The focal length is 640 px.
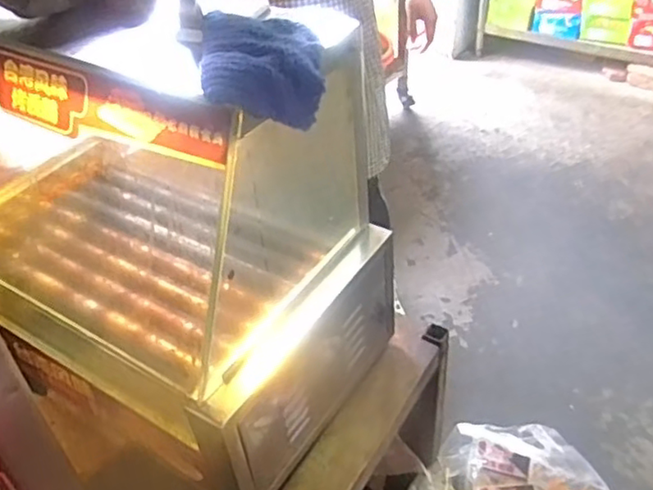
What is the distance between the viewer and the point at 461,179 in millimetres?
2410

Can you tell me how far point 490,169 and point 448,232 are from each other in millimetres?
409

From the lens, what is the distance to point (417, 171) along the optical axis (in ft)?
7.97

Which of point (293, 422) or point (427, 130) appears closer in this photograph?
point (293, 422)

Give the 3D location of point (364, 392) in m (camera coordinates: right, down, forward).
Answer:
(0.052, 0.202, 0.879)

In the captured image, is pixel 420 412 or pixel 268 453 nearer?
pixel 268 453

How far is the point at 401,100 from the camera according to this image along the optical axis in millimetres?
2765

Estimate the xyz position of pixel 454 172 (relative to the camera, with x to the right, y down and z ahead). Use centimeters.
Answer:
(48.8, -27.6, 243.9)

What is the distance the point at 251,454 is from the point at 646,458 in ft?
4.23

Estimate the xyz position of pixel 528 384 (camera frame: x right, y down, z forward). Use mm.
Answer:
(544, 376, 1737)

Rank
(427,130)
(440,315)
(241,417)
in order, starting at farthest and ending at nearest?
(427,130), (440,315), (241,417)

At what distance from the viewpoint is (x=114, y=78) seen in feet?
1.95

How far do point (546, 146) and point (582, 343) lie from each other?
1055 millimetres

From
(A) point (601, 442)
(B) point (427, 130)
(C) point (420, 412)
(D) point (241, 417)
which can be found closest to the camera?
(D) point (241, 417)

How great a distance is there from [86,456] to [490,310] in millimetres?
1349

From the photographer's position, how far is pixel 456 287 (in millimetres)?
2014

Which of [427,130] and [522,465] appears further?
[427,130]

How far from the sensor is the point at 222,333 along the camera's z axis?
0.76 metres

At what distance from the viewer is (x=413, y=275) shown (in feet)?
6.74

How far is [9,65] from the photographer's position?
68.2cm

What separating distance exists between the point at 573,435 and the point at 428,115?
59.51 inches

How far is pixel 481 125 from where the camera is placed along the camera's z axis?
2.70m

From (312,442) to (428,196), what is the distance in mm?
1638
